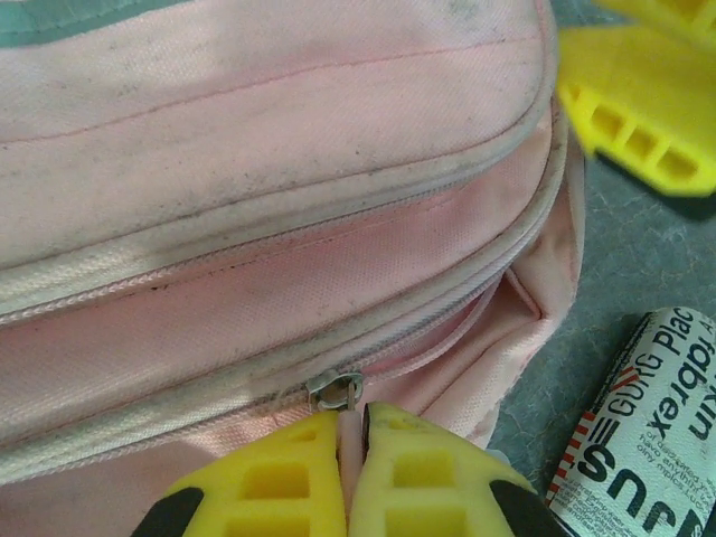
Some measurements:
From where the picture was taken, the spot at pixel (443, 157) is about 10.4 centimetres away.
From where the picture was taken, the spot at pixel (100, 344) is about 8.8 centimetres away.
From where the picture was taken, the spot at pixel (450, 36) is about 11.4 centimetres away.
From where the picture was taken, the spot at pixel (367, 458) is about 7.0 centimetres away.
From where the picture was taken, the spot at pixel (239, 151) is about 9.5 centimetres away.
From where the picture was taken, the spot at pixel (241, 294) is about 9.7 centimetres away.
